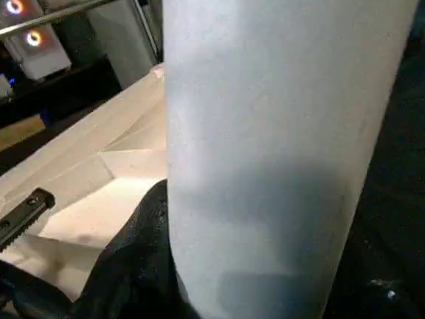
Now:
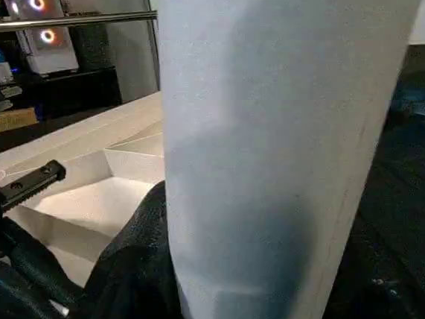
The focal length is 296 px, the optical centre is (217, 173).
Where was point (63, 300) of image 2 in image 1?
out of view
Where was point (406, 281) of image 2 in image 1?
on the gripper
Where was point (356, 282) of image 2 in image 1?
on the gripper
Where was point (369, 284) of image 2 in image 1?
on the gripper
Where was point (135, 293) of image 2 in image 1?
on the gripper
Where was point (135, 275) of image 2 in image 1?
on the gripper
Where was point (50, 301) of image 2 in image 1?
out of view
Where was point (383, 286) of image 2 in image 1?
on the gripper
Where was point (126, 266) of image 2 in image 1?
on the gripper
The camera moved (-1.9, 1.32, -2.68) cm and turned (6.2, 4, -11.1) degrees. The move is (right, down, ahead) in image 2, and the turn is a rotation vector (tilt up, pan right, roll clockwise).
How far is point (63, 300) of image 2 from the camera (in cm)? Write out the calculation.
Match in image 1: out of view, so can't triangulate
Depth by eye ≈ 16.7 cm
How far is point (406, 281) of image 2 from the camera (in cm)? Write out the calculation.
Match in image 1: it moves with the camera, so can't triangulate
Depth by eye ≈ 6.1 cm
